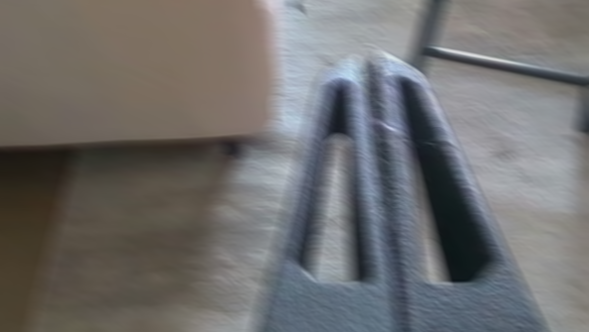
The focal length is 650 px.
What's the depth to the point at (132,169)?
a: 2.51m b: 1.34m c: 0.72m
b: 1.34m
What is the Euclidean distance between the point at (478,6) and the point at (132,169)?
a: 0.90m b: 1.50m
a: 0.90m
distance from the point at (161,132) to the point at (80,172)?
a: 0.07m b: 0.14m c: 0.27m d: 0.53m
c: 0.27m
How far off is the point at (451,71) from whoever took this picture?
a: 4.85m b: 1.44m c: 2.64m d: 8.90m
b: 1.44m
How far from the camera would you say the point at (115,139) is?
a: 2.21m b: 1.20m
b: 1.20m
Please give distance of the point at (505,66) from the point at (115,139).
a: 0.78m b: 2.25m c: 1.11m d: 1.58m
a: 0.78m
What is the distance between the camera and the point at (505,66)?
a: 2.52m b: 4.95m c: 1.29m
c: 1.29m
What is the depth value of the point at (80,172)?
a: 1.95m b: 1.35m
b: 1.35m
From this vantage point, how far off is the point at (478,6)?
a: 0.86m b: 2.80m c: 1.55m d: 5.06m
c: 1.55m
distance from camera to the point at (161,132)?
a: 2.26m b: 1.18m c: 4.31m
b: 1.18m
